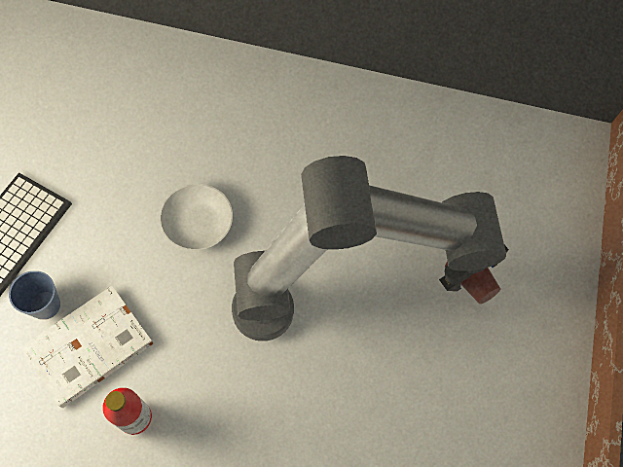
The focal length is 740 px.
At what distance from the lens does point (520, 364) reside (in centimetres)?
141.0

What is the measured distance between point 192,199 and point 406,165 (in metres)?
0.455

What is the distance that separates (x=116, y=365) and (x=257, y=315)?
0.959ft

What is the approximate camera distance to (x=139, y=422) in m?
1.265

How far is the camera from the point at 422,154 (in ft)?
5.170

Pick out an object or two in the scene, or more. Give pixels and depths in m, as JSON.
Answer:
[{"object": "book", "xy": [86, 346], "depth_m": 1.358}, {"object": "cup", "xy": [35, 295], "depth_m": 1.413}, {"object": "bowl", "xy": [196, 217], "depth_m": 1.492}, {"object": "bottle", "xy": [127, 411], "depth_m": 1.200}]

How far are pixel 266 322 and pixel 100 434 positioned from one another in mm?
358

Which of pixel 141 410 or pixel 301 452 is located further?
pixel 301 452

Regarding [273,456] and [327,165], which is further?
[273,456]

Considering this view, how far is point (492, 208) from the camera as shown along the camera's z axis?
1143mm

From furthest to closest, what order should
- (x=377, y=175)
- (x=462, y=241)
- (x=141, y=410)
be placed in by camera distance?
1. (x=377, y=175)
2. (x=141, y=410)
3. (x=462, y=241)

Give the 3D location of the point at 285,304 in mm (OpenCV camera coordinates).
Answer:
(-44, 120, 1247)

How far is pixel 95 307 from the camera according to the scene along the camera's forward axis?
1387mm

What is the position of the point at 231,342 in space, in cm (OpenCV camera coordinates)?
(-15.3, 20.8, 140.1)

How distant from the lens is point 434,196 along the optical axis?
1.539 meters

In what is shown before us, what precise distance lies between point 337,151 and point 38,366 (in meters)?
0.729

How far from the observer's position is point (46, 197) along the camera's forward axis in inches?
58.39

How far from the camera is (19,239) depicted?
1443 millimetres
